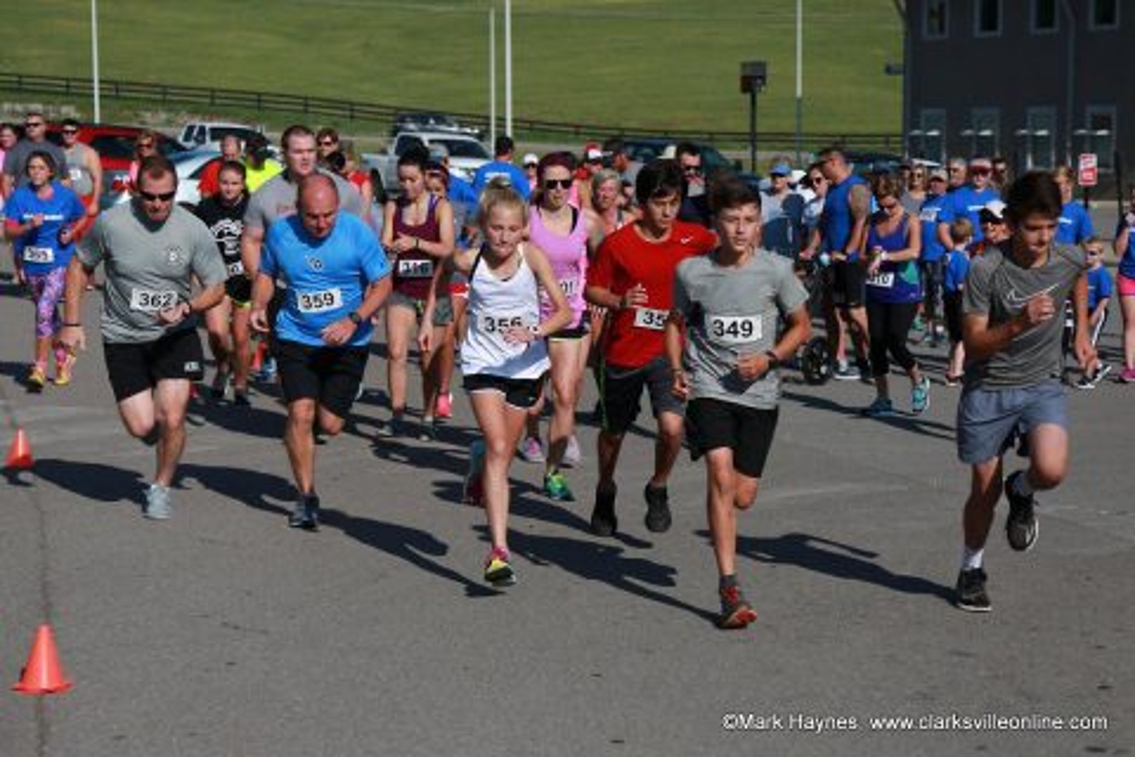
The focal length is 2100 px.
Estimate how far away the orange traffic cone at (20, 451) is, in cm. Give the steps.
Edges: (24, 429), (10, 469)
Real size ≈ 24.4 cm
Size in pixels = sqrt((24 - 10)^2 + (469 - 429)^2) = 42 px
Distance from the camera = focal length * real size / size in pixels = 2100 * 24.4 / 42 = 1220.0 cm
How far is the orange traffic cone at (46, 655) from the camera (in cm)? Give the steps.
Edges: (42, 623), (42, 695)
Real size ≈ 23.6 cm
Size in pixels = 695 - 623 = 72 px
Distance from the camera = focal length * real size / size in pixels = 2100 * 23.6 / 72 = 688.3 cm
